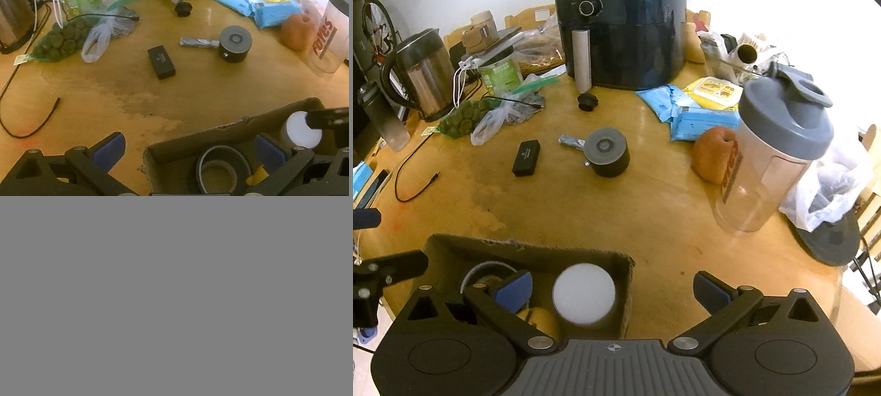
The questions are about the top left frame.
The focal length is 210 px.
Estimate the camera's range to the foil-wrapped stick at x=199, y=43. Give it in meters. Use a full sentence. The foil-wrapped stick at x=199, y=43 has a depth from the camera of 0.406 m.
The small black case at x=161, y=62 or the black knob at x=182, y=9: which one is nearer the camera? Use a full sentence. Of the two, the small black case at x=161, y=62 and the black knob at x=182, y=9, the one nearest the camera is the small black case.
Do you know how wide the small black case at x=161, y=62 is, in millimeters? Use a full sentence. The estimated width of the small black case at x=161, y=62 is 35 mm.
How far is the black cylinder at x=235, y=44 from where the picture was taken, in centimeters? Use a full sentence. Seen from the camera, the black cylinder at x=235, y=44 lies at a depth of 35.8 cm.
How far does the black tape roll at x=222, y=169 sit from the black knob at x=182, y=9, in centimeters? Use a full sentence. The vector from the black knob at x=182, y=9 to the black tape roll at x=222, y=169 has a length of 34.0 cm.
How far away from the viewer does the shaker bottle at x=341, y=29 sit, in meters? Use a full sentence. The shaker bottle at x=341, y=29 lies at roughly 0.273 m from the camera.
